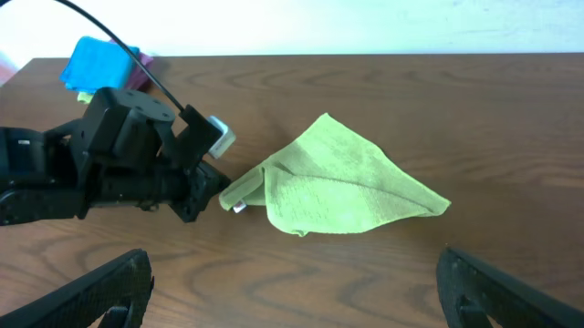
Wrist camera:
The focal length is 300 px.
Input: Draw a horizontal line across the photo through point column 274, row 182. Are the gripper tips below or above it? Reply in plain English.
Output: In the photo, the gripper tips are below point column 274, row 182.
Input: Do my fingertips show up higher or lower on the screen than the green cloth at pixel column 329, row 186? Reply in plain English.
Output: In the camera image, the fingertips appear lower than the green cloth at pixel column 329, row 186.
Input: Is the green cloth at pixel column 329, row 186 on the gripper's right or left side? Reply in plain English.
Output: The side of the gripper that the green cloth at pixel column 329, row 186 is on is the right.
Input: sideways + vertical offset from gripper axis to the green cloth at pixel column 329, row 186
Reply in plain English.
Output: To center the green cloth at pixel column 329, row 186 on the tool axis, the gripper moves 6.4 cm to the right and 16.7 cm down.
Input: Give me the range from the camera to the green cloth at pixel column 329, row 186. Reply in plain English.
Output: The z-distance from the camera to the green cloth at pixel column 329, row 186 is 48.9 cm.
